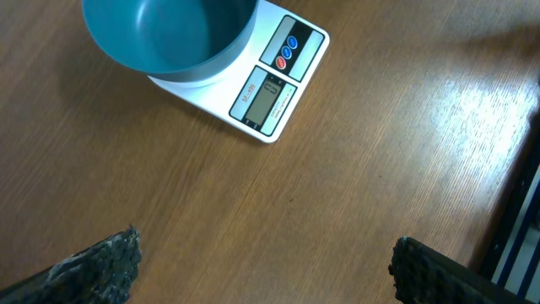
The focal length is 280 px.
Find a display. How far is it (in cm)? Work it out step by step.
Pixel: (268, 93)
Edges: (253, 121), (274, 83)
Apparent size = √((274 − 253)² + (121 − 83)²) = 43 px
Physical size ≈ 5.0 cm
Depth = focal length × physical size / apparent size = 280 × 5.0 / 43 = 32.6 cm
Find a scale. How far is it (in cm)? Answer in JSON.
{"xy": [250, 95], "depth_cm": 31.5}
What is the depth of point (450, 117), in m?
0.321
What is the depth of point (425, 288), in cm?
8.1
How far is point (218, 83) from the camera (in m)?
0.316
